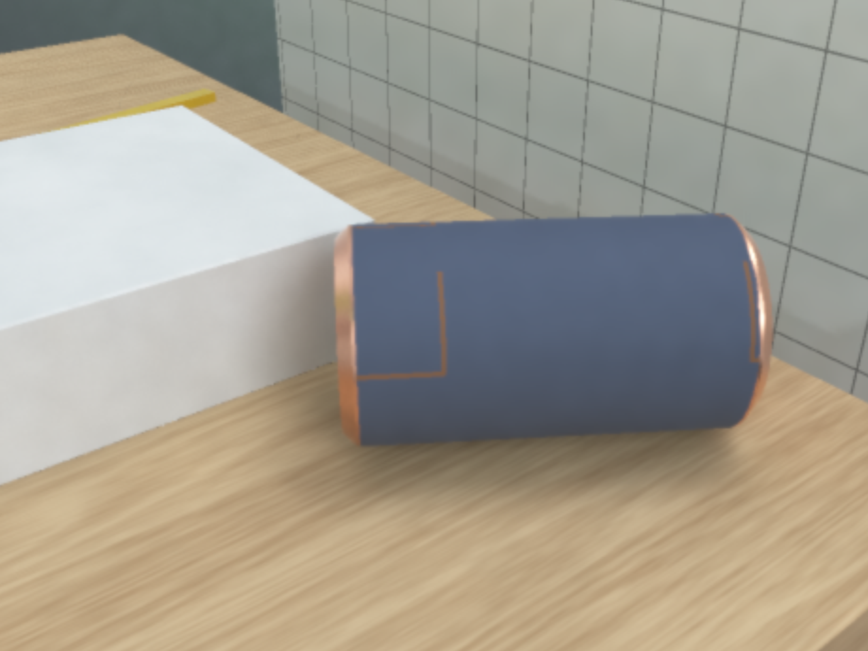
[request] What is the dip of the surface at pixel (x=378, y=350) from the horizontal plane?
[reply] around 66 degrees
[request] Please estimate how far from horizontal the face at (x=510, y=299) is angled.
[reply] around 45 degrees
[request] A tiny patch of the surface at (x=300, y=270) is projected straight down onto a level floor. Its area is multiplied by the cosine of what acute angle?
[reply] around 90 degrees
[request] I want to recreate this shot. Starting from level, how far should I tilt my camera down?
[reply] around 30 degrees
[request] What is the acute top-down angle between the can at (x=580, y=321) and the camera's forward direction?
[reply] around 86 degrees
